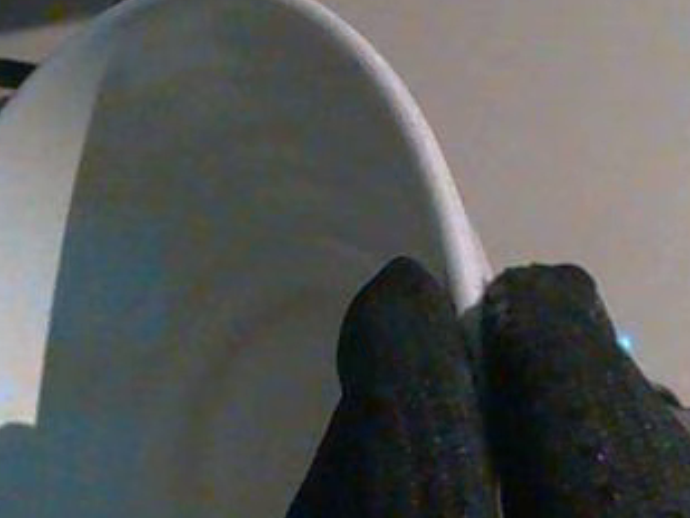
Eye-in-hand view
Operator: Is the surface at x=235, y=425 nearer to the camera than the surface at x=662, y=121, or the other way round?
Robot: The surface at x=235, y=425.
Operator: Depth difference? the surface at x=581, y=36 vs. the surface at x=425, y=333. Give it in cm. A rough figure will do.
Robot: 53 cm.
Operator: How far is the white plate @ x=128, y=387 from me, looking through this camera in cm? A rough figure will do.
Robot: 22 cm.
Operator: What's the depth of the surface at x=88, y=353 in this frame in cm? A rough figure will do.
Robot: 22 cm.
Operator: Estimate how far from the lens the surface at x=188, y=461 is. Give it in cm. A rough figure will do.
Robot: 21 cm.
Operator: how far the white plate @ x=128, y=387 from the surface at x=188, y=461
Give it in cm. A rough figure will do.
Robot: 2 cm.
